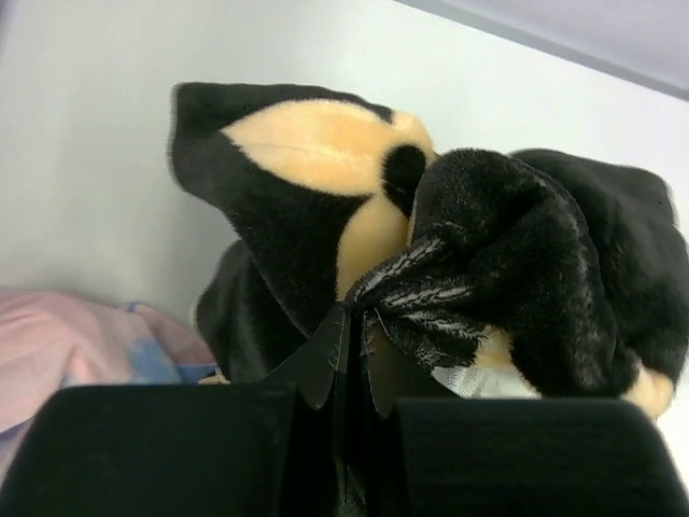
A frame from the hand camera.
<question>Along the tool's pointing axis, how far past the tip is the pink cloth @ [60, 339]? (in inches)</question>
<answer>~2.9 in</answer>
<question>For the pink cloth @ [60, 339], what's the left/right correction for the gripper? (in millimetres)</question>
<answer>221 mm left</answer>
